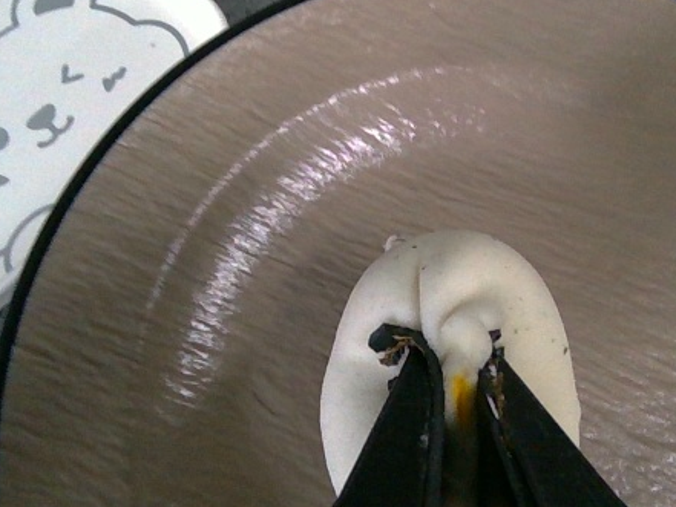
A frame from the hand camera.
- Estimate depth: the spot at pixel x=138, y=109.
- 15.7 cm.
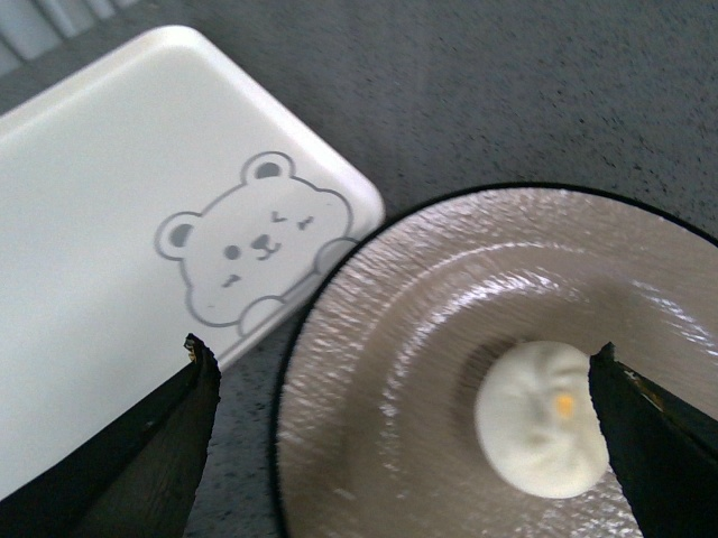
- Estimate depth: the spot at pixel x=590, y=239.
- 20.1 cm.
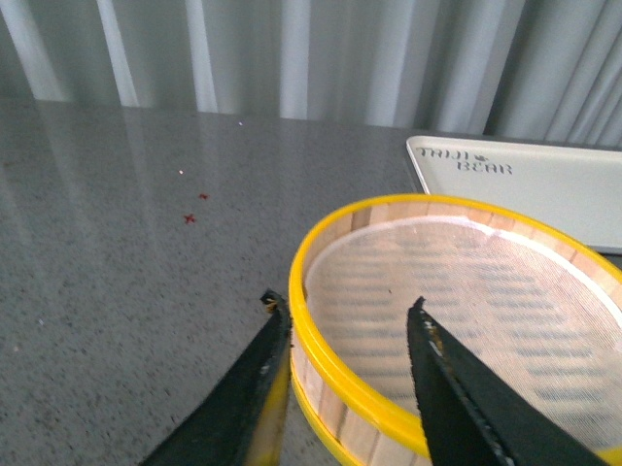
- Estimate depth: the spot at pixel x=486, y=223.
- 31.8 cm.
